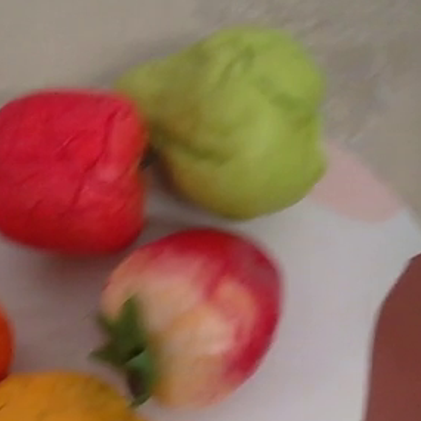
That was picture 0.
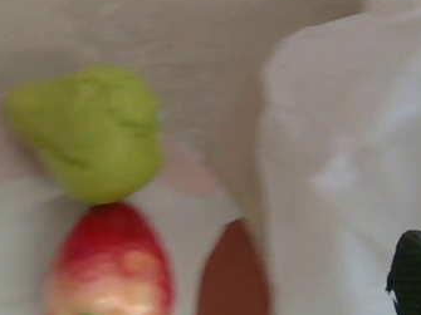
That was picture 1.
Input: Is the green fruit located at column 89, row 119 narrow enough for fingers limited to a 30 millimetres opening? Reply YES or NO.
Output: NO.
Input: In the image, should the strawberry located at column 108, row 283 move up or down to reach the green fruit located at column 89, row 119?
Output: Up.
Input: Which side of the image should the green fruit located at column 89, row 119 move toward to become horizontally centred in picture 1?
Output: Right.
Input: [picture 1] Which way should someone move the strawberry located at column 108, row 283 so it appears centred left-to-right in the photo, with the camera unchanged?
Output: Right.
